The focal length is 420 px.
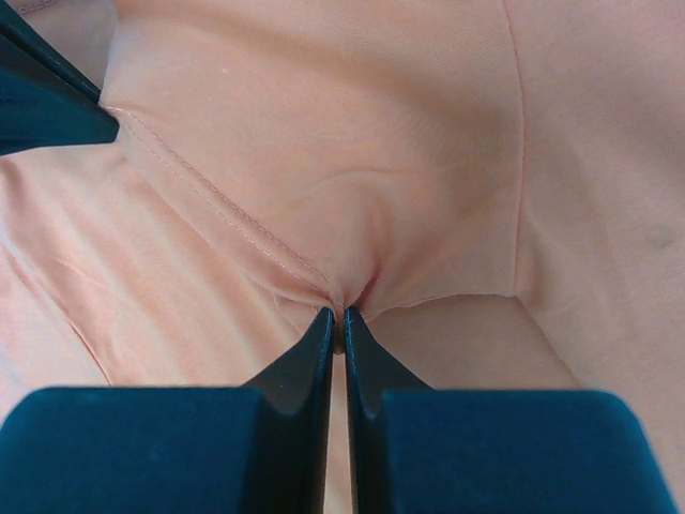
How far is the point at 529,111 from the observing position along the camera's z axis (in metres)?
0.122

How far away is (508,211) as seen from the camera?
130 millimetres

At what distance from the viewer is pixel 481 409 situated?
0.033 metres

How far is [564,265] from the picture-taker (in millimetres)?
128

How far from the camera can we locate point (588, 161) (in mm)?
119

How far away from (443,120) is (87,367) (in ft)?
0.740

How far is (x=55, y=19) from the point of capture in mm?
182

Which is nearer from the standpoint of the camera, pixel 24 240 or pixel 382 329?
pixel 382 329

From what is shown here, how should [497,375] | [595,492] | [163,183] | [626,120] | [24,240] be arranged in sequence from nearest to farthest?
[595,492]
[626,120]
[497,375]
[163,183]
[24,240]

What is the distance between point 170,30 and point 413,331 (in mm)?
142

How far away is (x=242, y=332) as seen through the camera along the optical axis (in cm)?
18.2

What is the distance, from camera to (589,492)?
0.029 metres

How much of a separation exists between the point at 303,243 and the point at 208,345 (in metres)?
0.074

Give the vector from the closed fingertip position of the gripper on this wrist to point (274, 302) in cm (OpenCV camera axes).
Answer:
(-2.6, -0.3, 2.2)

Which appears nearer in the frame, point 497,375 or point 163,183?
point 497,375

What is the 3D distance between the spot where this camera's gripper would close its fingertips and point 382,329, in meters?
0.017

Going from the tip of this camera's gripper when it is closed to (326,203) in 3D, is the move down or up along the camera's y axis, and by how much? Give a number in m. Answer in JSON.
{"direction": "up", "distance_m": 0.040}

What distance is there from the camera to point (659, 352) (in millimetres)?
123

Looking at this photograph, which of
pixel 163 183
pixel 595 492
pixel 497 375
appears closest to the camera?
pixel 595 492

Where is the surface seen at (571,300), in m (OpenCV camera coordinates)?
(0.071, 0.012, 0.129)

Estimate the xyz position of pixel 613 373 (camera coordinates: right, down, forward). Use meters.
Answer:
(0.084, 0.035, 0.129)

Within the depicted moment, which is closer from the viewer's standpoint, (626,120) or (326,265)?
(626,120)

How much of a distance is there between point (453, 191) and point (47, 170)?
19.7 centimetres

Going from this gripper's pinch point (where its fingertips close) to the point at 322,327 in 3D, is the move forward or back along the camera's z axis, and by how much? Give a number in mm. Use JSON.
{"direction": "back", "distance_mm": 28}

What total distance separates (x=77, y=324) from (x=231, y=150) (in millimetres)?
143

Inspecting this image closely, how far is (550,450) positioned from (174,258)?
0.181 meters

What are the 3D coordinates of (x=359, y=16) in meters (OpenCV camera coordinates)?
(0.005, -0.076, 0.130)
